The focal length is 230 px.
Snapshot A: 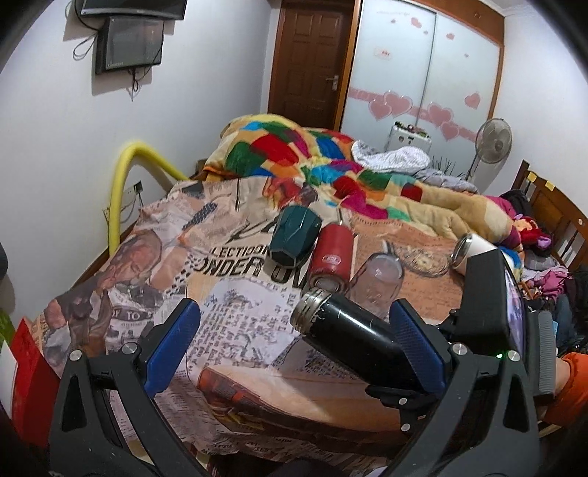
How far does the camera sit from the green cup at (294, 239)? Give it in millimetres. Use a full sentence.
The green cup at (294, 239) has a depth from the camera of 335 mm.
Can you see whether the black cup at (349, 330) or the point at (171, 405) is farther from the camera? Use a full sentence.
Ranking the black cup at (349, 330) and the point at (171, 405) by depth, the farther comes out as the point at (171, 405).
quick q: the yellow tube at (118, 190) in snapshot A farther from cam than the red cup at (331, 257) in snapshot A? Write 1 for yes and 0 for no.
1
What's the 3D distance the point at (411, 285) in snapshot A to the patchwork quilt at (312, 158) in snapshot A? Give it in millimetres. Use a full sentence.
The Euclidean distance from the point at (411, 285) in snapshot A to the patchwork quilt at (312, 158) in snapshot A measures 724 mm.
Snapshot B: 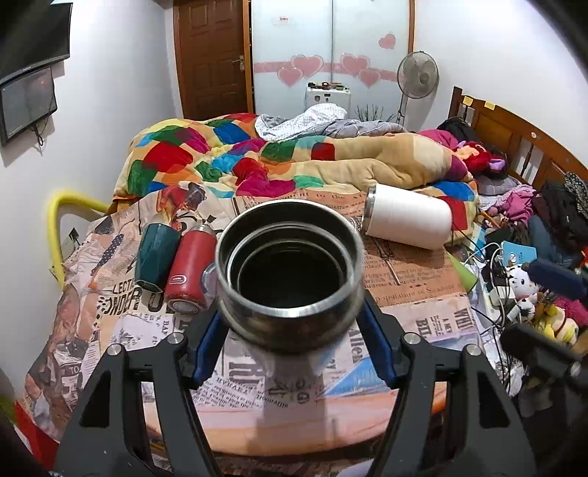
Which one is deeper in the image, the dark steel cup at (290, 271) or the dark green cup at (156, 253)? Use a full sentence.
Looking at the dark green cup at (156, 253) and the dark steel cup at (290, 271), the one further back is the dark green cup.
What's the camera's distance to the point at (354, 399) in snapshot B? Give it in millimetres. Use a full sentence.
Along the camera's viewing axis, the point at (354, 399) in snapshot B is 193 mm out.
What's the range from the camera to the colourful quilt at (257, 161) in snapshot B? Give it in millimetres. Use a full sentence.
The picture puts the colourful quilt at (257, 161) in snapshot B at a depth of 688 mm.
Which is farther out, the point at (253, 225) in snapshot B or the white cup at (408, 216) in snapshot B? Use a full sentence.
Of the two, the point at (253, 225) in snapshot B and the white cup at (408, 216) in snapshot B, the farther is the white cup at (408, 216) in snapshot B.
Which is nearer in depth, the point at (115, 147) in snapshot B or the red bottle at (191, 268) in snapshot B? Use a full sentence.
In the depth comparison of the point at (115, 147) in snapshot B and the red bottle at (191, 268) in snapshot B, the closer one is the red bottle at (191, 268) in snapshot B.
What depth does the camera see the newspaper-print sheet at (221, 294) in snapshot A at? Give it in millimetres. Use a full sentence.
The distance between the lens and the newspaper-print sheet at (221, 294) in snapshot A is 331 mm.
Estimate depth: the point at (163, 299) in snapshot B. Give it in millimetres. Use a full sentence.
The camera sees the point at (163, 299) in snapshot B at a depth of 283 mm.
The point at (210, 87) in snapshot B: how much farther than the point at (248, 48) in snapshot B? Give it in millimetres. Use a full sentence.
Along the optical axis, the point at (210, 87) in snapshot B is offset behind the point at (248, 48) in snapshot B by 688 mm.
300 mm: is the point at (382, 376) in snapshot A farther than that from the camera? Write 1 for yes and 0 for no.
0
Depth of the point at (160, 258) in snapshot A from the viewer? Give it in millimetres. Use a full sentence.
The distance between the lens and the point at (160, 258) in snapshot A is 397 mm.
